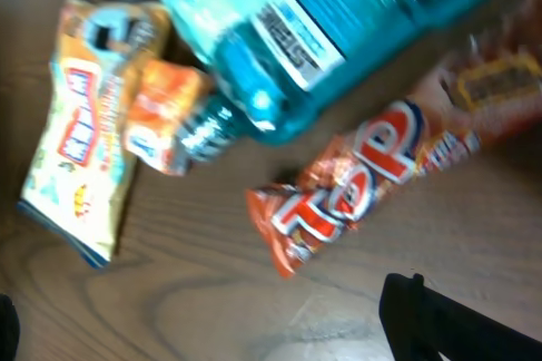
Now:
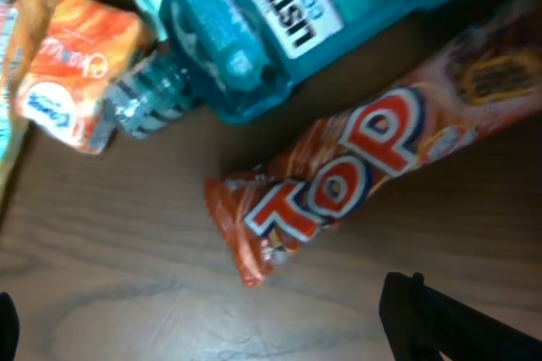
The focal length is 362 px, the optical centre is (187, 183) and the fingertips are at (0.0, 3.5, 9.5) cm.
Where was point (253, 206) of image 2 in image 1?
[276, 210]
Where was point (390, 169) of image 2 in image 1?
[391, 175]
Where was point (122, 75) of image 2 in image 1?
[185, 116]
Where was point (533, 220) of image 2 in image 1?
out of view
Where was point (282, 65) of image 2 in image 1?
[298, 97]
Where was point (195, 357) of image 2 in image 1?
[254, 338]
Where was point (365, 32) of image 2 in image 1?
[375, 59]
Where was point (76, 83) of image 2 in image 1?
[156, 124]
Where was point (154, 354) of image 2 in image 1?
[224, 333]
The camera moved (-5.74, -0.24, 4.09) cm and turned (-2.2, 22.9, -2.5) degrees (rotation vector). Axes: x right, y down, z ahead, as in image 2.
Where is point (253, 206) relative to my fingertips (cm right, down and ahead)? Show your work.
Same point in image 1: (276, 210)
Lens distortion: small
Corrected for the turn = (276, 210) rotated by (2.2, -22.9, 2.5) degrees = (128, 196)
Shift in x = 128 - 253 = -125 px
Pixels from centre = 128 - 187 = -59 px
Depth = (focal length * move right - pixels from centre * move ahead) / shift = (362 * (-5.74) - (-59) * 4.09) / (-125) = (-2077.88 - (-241.31)) / (-125) = -1836.57 / (-125) = 14.7 cm
Right of the camera = (x - centre x) * depth / focal length = (253 - 187) * 14.7 / 362 = 2.7 cm
Down from the camera = (y - centre y) * depth / focal length = (206 - 183) * 14.7 / 362 = 0.9 cm
From the fingertips = (right, down, depth) - fingertips = (2.7, 0.9, 14.7) - (0.0, 3.5, 9.5) = (2.7, -2.6, 5.2) cm
Between the fingers? no
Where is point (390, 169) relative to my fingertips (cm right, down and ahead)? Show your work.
Same point in image 1: (391, 175)
Lens distortion: small
Corrected for the turn = (391, 175) rotated by (2.2, -22.9, 2.5) degrees = (229, 168)
Shift in x = 229 - 390 = -161 px
Pixels from centre = 229 - 187 = 42 px
Depth = (focal length * move right - pixels from centre * move ahead) / shift = (362 * (-5.74) - 42 * 4.09) / (-161) = (-2077.88 - 171.78) / (-161) = -2249.66 / (-161) = 14.0 cm
Right of the camera = (x - centre x) * depth / focal length = (390 - 187) * 14.0 / 362 = 7.9 cm
Down from the camera = (y - centre y) * depth / focal length = (169 - 183) * 14.0 / 362 = -0.5 cm
From the fingertips = (right, down, depth) - fingertips = (7.9, -0.5, 14.0) - (0.0, 3.5, 9.5) = (7.9, -4.0, 4.5) cm
Between the fingers? no
